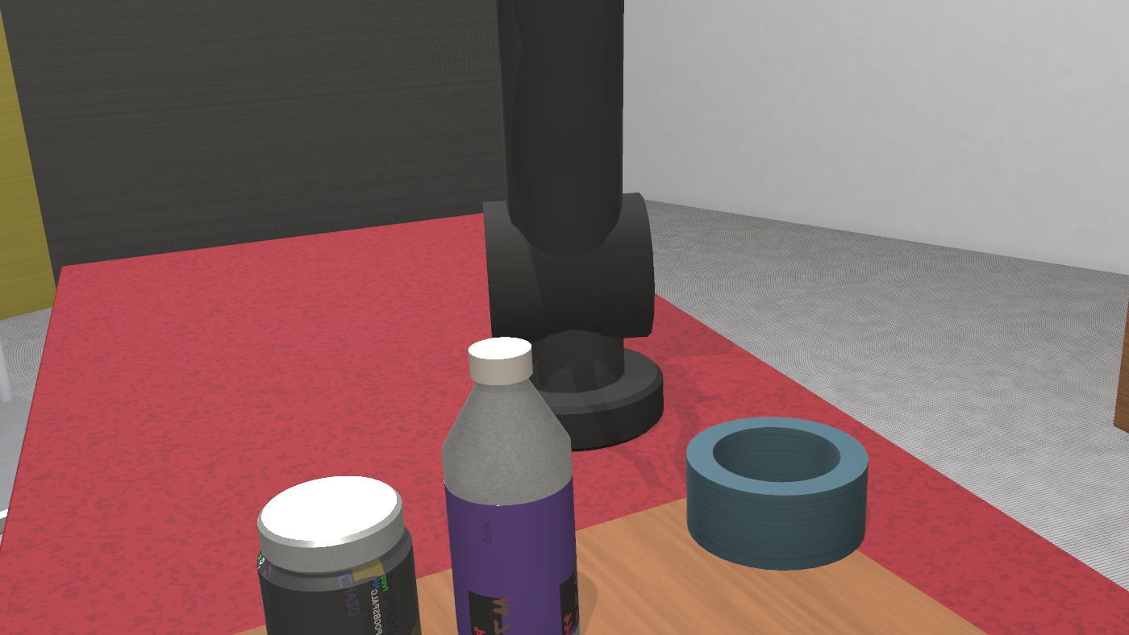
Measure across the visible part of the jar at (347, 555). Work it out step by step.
Actual span ≈ 6.1 cm
Endpoints: (258, 555), (413, 555)
Span in the image = 413 - 258 = 155 px
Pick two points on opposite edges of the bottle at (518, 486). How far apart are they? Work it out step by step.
Actual span ≈ 6.1 cm
Endpoints: (445, 491), (572, 484)
Span in the image = √((572 - 445)² + (491 - 484)²) = 127 px
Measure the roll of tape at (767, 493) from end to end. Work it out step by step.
Actual span ≈ 10.4 cm
Endpoints: (686, 493), (866, 493)
Span in the image = 866 - 686 = 180 px
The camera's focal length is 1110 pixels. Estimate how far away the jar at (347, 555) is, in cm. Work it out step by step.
Distance = focal length · actual span / span in the image = 1110 · 6.1 / 155 = 43.7 cm
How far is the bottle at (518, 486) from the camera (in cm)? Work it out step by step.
Distance = focal length · actual span / span in the image = 1110 · 6.1 / 127 = 53.3 cm
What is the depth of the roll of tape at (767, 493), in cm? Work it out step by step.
Distance = focal length · actual span / span in the image = 1110 · 10.4 / 180 = 64.1 cm
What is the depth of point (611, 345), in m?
0.82
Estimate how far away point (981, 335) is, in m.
3.15
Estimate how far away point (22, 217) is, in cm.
369.1
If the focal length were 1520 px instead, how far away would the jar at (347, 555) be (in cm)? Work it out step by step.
Distance = focal length · actual span / span in the image = 1520 · 6.1 / 155 = 59.8 cm
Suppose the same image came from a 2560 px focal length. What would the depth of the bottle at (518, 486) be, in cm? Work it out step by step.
Distance = focal length · actual span / span in the image = 2560 · 6.1 / 127 = 123.0 cm
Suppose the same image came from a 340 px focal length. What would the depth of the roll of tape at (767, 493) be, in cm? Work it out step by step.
Distance = focal length · actual span / span in the image = 340 · 10.4 / 180 = 19.6 cm
